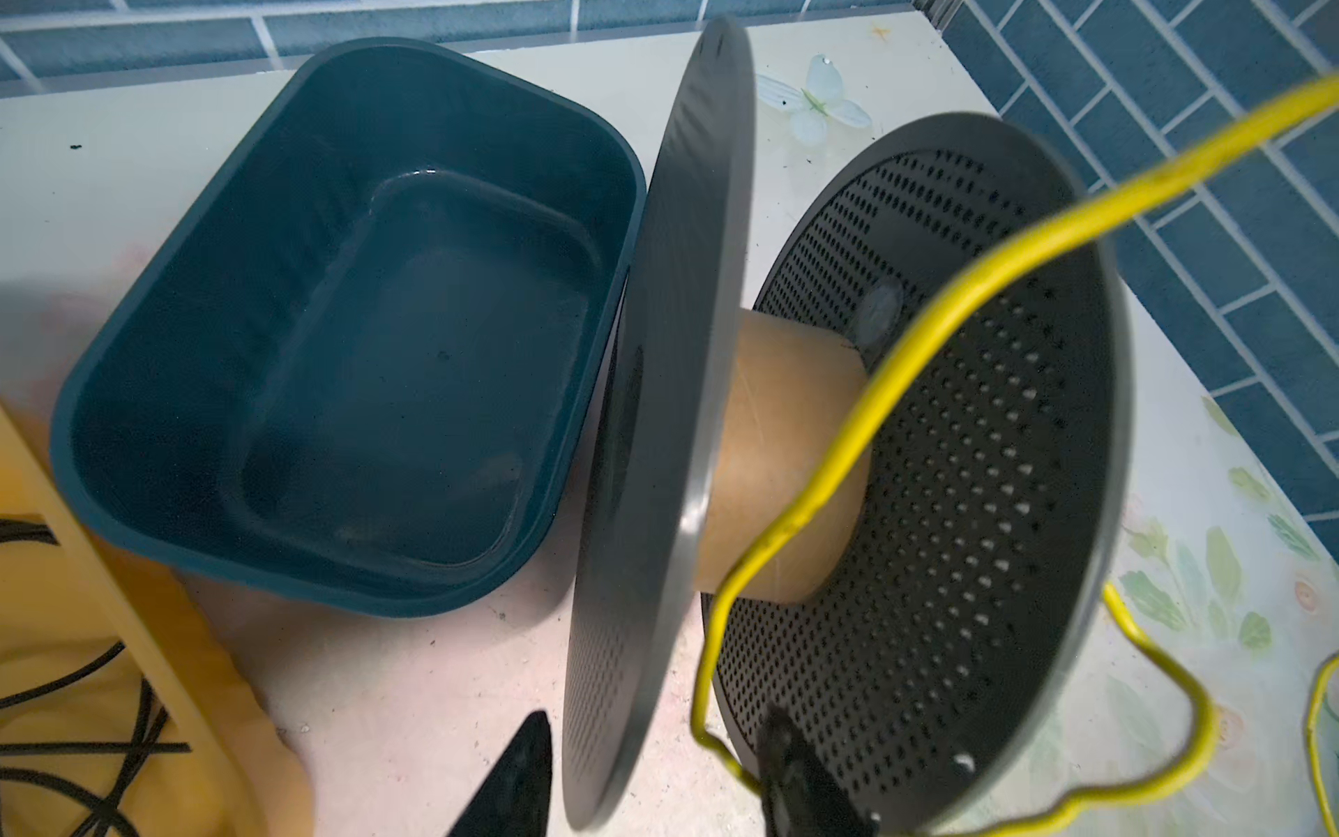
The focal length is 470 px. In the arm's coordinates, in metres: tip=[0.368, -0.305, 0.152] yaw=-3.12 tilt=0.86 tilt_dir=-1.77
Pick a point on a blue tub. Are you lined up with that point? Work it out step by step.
Blue tub: at (328, 390)
Going straight down, the gripper lands at: (573, 685)
Error right in the picture ≈ -0.129 m
Error up in the picture ≈ 0.128 m
Picture right, in the arm's axes = (cos(yaw), sin(yaw)) = (cos(-3.12), sin(-3.12)) = (-1.000, -0.022)
Picture up, in the arm's axes = (-sin(yaw), cos(yaw)) = (0.022, -1.000)
Move = error right × picture right + error up × picture up = -0.129 × (-1.000, -0.022) + 0.128 × (0.022, -1.000) = (0.132, -0.125) m
New position = tip + move = (0.368, -0.305) + (0.132, -0.125) = (0.500, -0.430) m
Distance to move = √(0.132² + (-0.125)²) = 0.182 m
Lined up (within 0.02 m)? 0.182 ≥ 0.02, so no
